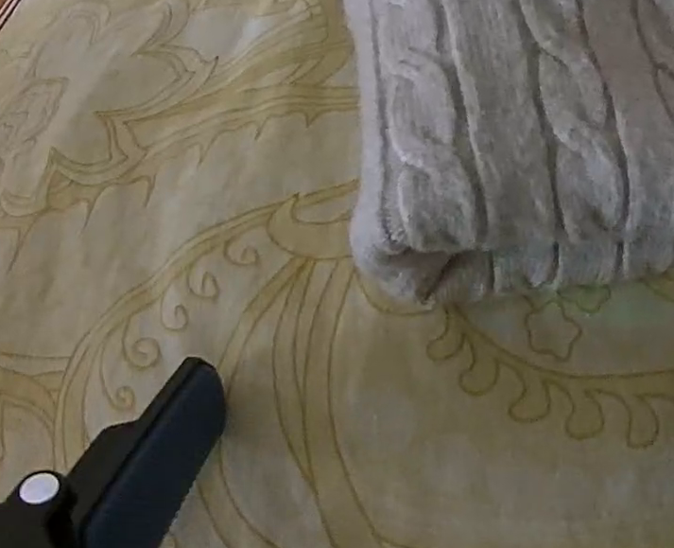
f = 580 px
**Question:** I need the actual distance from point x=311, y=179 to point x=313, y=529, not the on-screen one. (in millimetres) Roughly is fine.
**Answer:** 81 millimeters.

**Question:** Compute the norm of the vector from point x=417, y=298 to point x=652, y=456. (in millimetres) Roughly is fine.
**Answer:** 57 millimeters.

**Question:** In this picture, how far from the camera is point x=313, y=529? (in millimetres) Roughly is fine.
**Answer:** 106 millimeters.

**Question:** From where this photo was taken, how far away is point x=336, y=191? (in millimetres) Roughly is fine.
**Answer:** 140 millimeters.

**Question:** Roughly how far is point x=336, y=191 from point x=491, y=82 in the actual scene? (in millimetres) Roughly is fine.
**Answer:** 54 millimeters.

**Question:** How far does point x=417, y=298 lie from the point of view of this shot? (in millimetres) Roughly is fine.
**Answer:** 116 millimeters.

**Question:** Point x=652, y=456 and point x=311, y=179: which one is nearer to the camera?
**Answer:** Point x=652, y=456.

